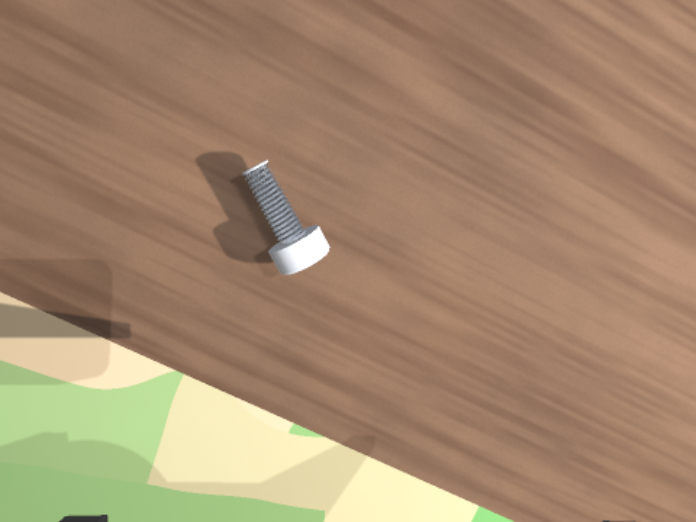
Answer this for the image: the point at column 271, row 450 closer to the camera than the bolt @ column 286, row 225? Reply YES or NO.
NO
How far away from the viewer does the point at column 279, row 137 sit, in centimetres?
About 19.0 centimetres.
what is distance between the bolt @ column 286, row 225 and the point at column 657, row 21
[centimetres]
Just about 14.0 centimetres.
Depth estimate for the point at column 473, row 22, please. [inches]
Somewhere near 7.3 inches.
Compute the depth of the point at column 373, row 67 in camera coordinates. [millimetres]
Around 187 millimetres.
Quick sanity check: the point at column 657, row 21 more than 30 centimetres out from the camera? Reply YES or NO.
NO
